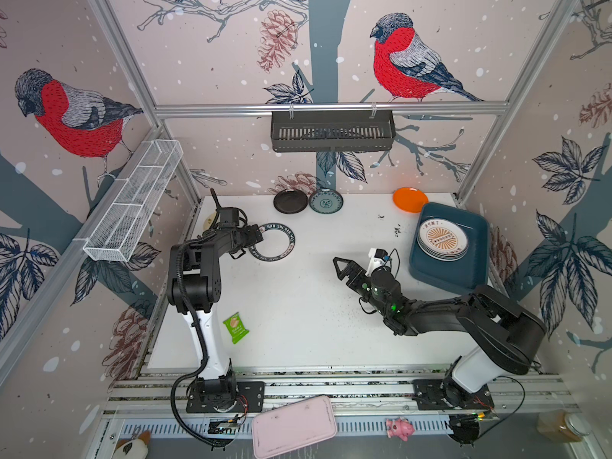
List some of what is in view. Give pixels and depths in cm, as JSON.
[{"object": "black round plate", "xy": [290, 202], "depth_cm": 130.8}, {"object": "small green patterned plate", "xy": [323, 200], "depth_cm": 121.1}, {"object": "green snack packet", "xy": [234, 323], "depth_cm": 86.1}, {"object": "orange plastic plate", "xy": [412, 200], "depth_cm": 120.5}, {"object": "white wire mesh shelf", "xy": [113, 239], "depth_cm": 70.6}]
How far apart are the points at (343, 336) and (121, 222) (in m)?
0.708
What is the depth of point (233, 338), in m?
0.841
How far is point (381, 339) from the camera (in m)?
0.846
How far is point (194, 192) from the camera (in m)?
1.220
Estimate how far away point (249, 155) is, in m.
1.115
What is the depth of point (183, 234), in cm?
116.9
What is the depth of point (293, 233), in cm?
108.8
